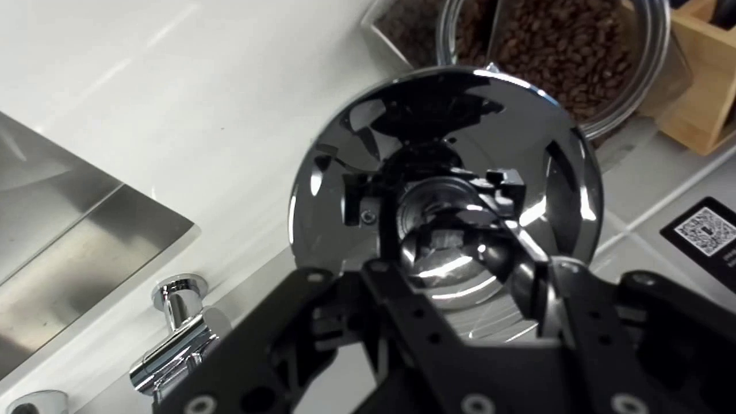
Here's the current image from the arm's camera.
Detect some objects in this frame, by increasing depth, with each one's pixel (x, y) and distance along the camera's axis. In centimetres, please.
clear plastic container: [401, 33]; 28.0 cm
wooden box: [698, 120]; 32.5 cm
black QR code card: [705, 233]; 33.7 cm
stainless steel sink: [71, 232]; 36.0 cm
chrome faucet: [195, 329]; 39.2 cm

